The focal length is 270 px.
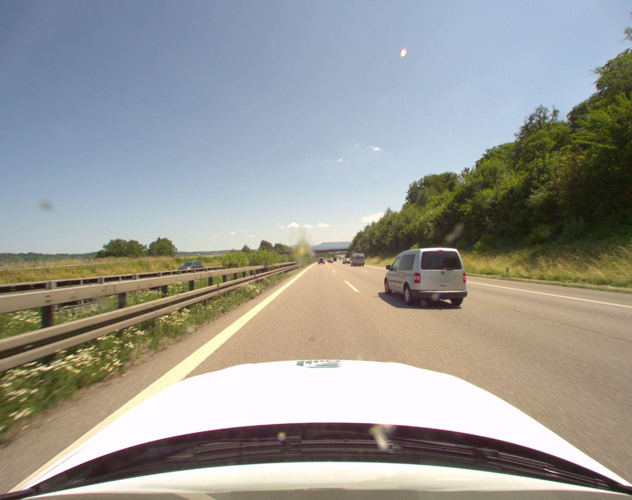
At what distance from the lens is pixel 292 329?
226 inches

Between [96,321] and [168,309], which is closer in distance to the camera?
[96,321]

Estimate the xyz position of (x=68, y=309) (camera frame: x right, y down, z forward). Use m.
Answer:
(-4.95, 1.18, 5.42)

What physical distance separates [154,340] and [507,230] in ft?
119

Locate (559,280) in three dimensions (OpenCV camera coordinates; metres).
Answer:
(15.10, 1.90, 17.00)

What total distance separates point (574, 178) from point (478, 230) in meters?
14.3

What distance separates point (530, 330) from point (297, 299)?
6.85 metres

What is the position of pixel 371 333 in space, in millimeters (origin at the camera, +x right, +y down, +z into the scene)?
(1090, 1632, 5389)

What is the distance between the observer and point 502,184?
110ft

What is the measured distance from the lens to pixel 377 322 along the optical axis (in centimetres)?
635

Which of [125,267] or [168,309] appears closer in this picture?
[168,309]

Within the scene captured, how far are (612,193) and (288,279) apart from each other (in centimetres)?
2490

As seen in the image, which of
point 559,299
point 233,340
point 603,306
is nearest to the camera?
point 233,340

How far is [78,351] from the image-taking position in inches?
132

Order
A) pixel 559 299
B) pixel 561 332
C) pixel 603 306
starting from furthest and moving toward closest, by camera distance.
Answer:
pixel 559 299 → pixel 603 306 → pixel 561 332

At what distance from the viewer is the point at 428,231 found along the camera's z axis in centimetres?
5073

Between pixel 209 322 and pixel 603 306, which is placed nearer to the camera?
pixel 209 322

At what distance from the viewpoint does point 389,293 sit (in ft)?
37.6

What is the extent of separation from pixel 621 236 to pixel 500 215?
16.3 meters

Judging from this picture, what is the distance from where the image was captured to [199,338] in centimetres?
512

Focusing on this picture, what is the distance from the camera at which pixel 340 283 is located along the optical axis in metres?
16.6

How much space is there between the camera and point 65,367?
2.87 m

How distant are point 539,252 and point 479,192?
17.4 m
